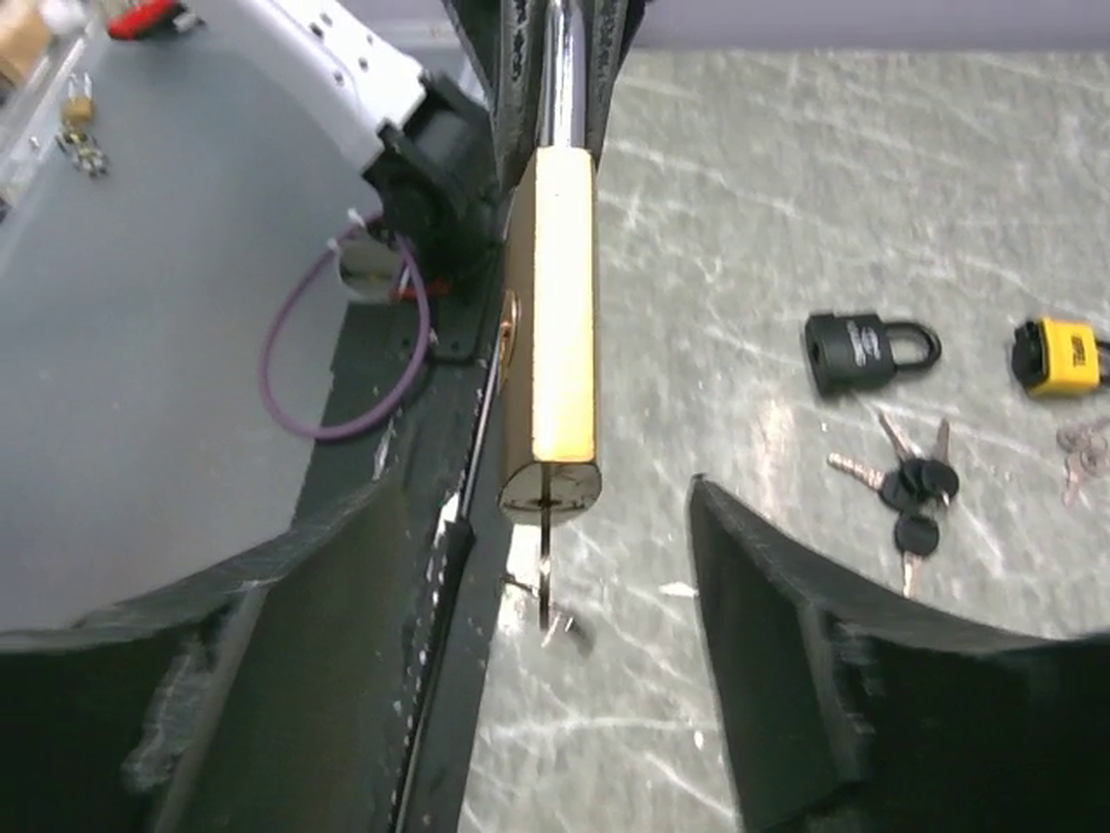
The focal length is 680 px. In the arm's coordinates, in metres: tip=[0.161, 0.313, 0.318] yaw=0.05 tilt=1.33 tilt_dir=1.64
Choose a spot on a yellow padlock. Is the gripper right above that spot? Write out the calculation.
Yellow padlock: pixel (1058, 356)
Where the gripper would land: (543, 497)
Offset right in the image ≈ 0.299 m
Offset up in the image ≈ 0.180 m
Image right, in the arm's axes = (cos(yaw), sin(yaw)) = (cos(0.05), sin(0.05)) = (0.999, 0.050)
Image up, in the arm's axes = (-sin(yaw), cos(yaw)) = (-0.050, 0.999)
Move = offset right · image right + offset up · image up = 0.299 · (0.999, 0.050) + 0.180 · (-0.050, 0.999) = (0.290, 0.195) m
New position = tip + move = (0.161, 0.313) + (0.290, 0.195) = (0.451, 0.508) m
Distance to move = √(0.290² + 0.195²) = 0.349 m
Lined up (within 0.02 m)? 0.349 ≥ 0.02, so no
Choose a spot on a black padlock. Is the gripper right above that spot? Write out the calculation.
Black padlock: pixel (868, 347)
Where the gripper would land: (543, 497)
Offset right in the image ≈ 0.180 m
Offset up in the image ≈ 0.196 m
Image right, in the arm's axes = (cos(yaw), sin(yaw)) = (cos(0.05), sin(0.05)) = (0.999, 0.050)
Image up, in the arm's axes = (-sin(yaw), cos(yaw)) = (-0.050, 0.999)
Move = offset right · image right + offset up · image up = 0.180 · (0.999, 0.050) + 0.196 · (-0.050, 0.999) = (0.170, 0.205) m
New position = tip + move = (0.161, 0.313) + (0.170, 0.205) = (0.331, 0.518) m
Distance to move = √(0.170² + 0.205²) = 0.266 m
Lined up (within 0.02 m)? 0.266 ≥ 0.02, so no
